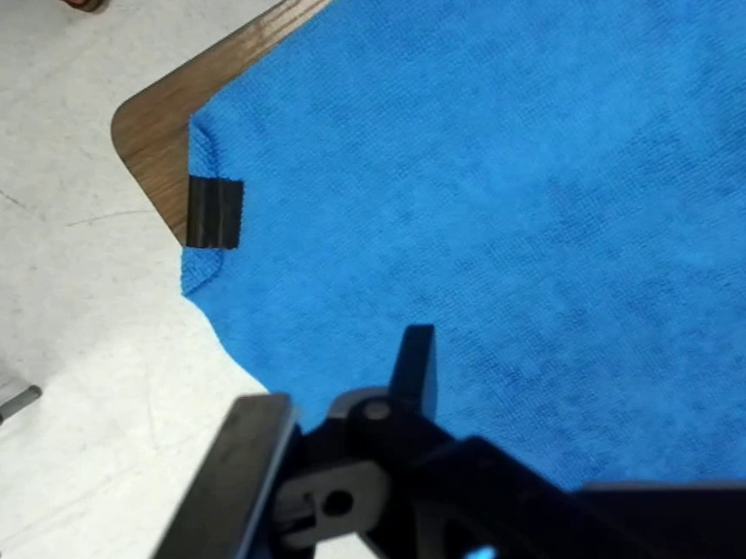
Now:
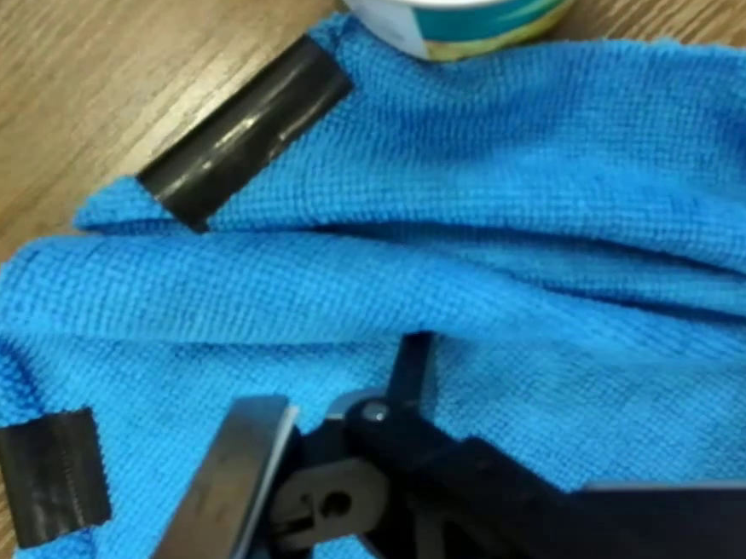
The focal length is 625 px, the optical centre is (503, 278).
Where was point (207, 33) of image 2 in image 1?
out of view
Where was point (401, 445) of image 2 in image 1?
on the gripper
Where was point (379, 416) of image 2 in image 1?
on the gripper
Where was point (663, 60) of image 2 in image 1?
out of view
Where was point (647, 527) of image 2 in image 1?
on the gripper
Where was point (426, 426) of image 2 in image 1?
on the gripper
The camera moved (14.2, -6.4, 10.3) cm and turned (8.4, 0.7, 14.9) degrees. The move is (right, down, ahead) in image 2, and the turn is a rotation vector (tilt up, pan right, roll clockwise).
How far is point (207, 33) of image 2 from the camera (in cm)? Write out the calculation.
In image 1: out of view, so can't triangulate
Depth ≈ 14.0 cm
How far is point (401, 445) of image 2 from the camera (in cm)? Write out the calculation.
In image 1: it moves with the camera, so can't triangulate
Depth ≈ 10.2 cm
